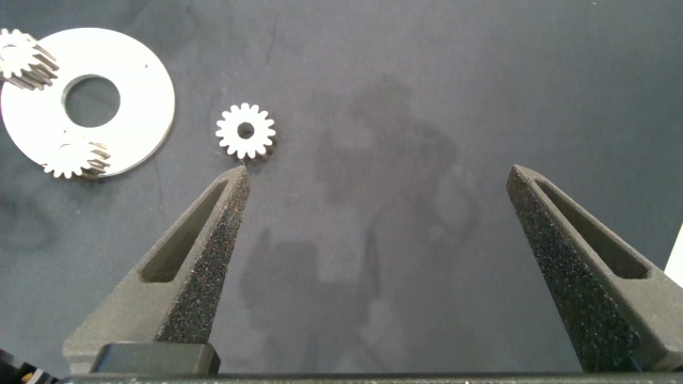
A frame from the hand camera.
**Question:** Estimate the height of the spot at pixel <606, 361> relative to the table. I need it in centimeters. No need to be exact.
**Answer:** 26 cm

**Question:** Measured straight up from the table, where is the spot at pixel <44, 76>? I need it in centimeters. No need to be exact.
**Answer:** 2 cm

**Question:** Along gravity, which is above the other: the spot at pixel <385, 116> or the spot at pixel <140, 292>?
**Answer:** the spot at pixel <140, 292>

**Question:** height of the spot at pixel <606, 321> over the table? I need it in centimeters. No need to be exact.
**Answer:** 27 cm

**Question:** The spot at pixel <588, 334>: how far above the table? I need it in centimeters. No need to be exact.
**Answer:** 26 cm

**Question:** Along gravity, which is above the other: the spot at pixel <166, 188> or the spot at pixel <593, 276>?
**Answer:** the spot at pixel <593, 276>

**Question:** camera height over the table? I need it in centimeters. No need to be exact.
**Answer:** 34 cm

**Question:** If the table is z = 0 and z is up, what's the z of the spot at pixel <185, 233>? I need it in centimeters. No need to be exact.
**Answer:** 24 cm

